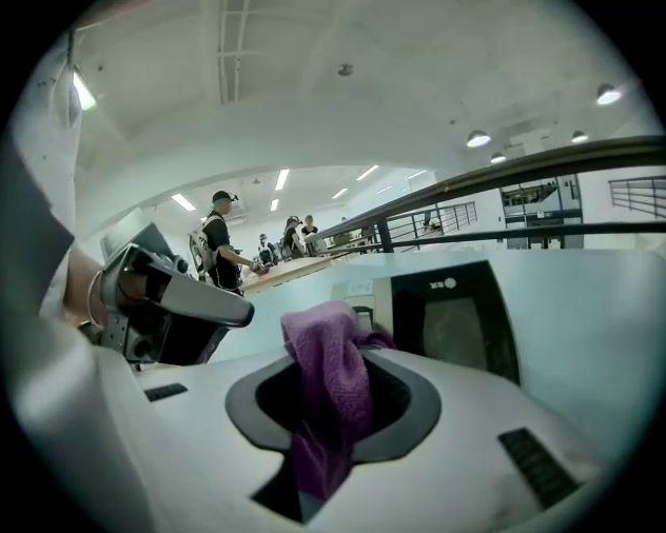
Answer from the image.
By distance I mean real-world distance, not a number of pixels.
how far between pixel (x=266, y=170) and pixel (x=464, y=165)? 18.9 ft
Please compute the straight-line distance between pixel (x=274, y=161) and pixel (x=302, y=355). 9.1 ft
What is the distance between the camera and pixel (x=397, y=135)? 8.5 ft
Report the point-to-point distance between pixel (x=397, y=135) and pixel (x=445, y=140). 5.1 ft
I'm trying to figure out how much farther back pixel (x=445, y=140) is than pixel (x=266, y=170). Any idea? 2.3 ft
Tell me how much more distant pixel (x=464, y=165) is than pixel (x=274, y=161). 5.2 ft
